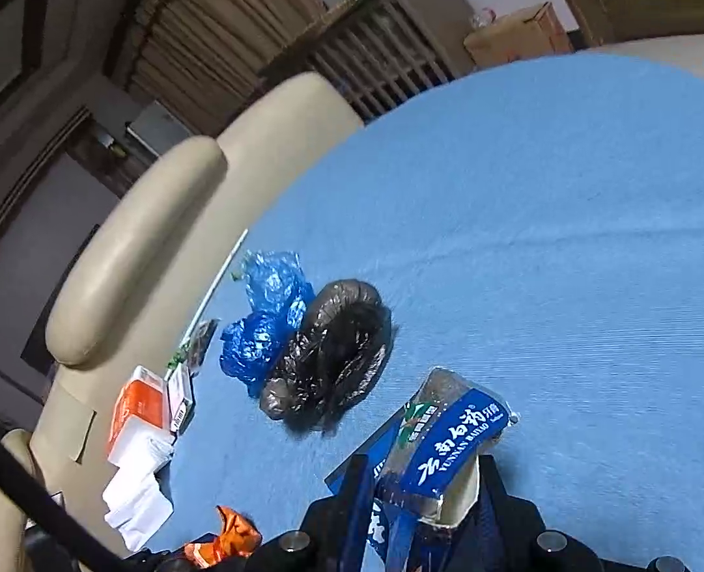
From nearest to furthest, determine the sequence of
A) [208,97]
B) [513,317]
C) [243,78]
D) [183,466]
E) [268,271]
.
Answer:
[513,317]
[268,271]
[183,466]
[243,78]
[208,97]

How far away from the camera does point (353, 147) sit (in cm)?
67.9

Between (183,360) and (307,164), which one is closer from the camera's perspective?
(183,360)

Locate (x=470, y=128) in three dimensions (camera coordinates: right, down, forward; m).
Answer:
(0.131, -0.191, 0.434)

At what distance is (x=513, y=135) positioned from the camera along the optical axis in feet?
1.189

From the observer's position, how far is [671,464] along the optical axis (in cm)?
11.3

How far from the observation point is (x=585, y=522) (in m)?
0.124

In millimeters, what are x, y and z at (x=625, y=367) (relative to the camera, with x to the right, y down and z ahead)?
(129, 35, 156)

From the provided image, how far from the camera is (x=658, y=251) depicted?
7.04 inches

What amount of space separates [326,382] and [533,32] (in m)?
2.077

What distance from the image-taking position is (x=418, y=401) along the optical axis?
0.429 feet

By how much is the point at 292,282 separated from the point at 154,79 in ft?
14.909

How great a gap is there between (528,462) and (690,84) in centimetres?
37.9

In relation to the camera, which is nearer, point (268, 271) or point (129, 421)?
point (268, 271)

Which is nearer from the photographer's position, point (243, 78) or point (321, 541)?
point (321, 541)

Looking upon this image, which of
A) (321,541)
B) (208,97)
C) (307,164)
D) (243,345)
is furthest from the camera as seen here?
(208,97)

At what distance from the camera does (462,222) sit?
0.319m

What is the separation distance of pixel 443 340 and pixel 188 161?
0.687 meters

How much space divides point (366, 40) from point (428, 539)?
7.318ft

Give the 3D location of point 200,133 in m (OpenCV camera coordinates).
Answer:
(-1.763, -1.784, 4.140)

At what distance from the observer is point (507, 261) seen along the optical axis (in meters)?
0.256

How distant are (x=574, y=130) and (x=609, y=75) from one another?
0.130m

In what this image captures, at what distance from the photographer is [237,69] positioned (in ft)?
10.370
